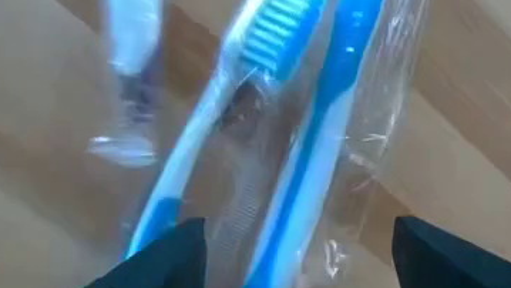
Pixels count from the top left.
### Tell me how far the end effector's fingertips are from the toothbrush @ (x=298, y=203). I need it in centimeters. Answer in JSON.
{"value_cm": 1.1}

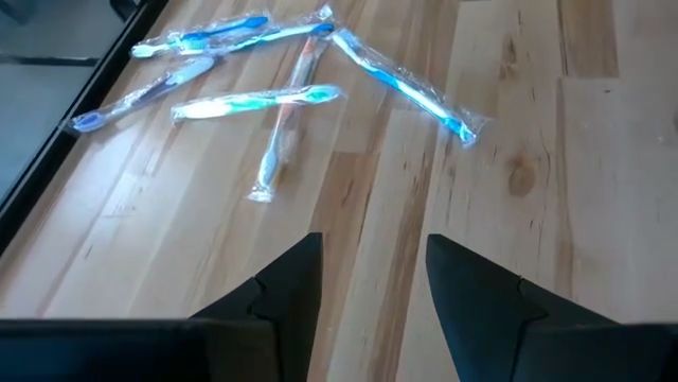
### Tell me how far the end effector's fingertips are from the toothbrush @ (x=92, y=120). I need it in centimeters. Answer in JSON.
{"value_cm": 42.4}

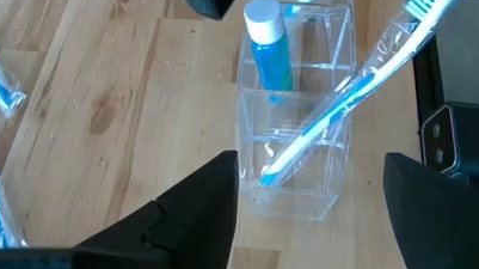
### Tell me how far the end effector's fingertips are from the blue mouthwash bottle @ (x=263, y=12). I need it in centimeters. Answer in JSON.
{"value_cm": 14.5}

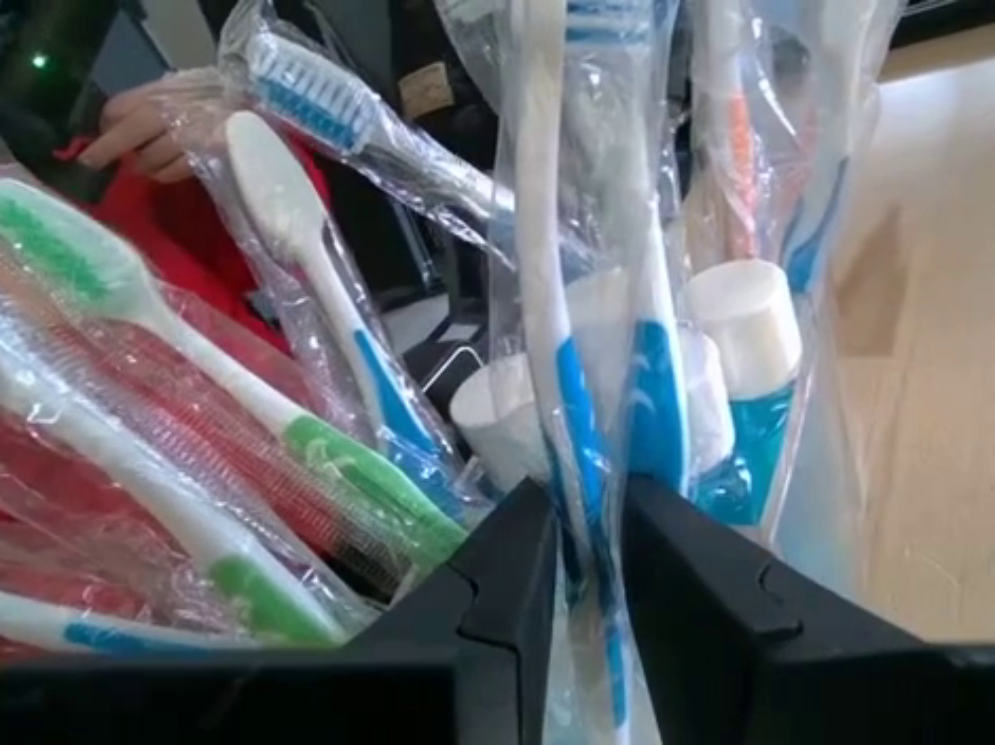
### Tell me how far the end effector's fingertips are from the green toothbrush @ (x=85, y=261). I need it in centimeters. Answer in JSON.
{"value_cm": 8.5}

